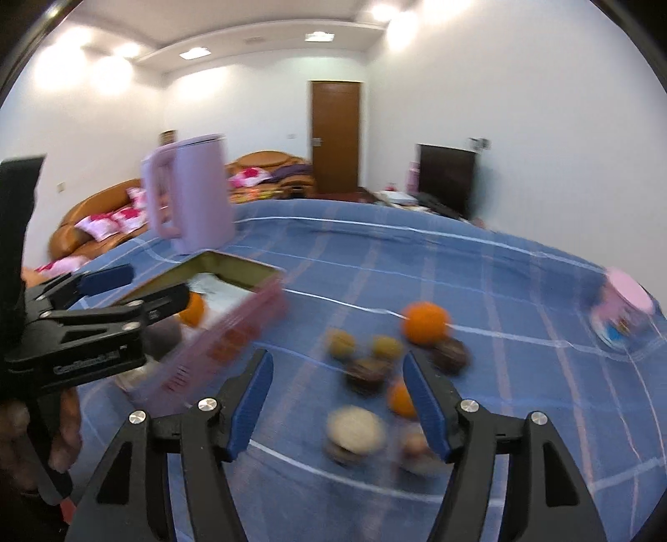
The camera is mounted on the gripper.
| the surface at (217, 358) depth value | 0.7 feet |
| Euclidean distance the surface at (460, 273) to the surface at (132, 207) | 10.5 feet |
| camera range to the surface at (478, 142) | 4.2 feet |
